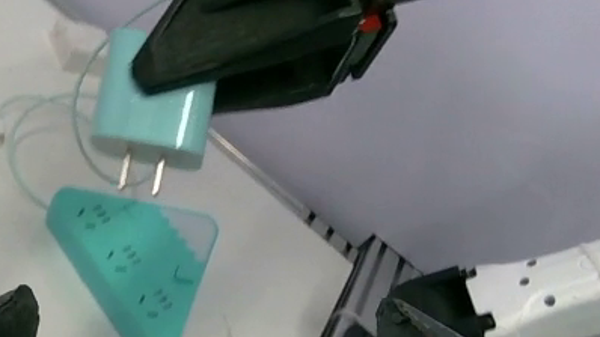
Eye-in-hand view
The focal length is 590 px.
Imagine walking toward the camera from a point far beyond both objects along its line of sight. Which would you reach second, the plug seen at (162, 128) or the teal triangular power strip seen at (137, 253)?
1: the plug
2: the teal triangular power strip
1: the plug
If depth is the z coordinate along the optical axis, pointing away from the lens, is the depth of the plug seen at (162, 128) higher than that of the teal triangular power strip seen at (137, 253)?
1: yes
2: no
2: no
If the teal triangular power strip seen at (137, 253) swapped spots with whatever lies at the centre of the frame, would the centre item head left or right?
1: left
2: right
1: left
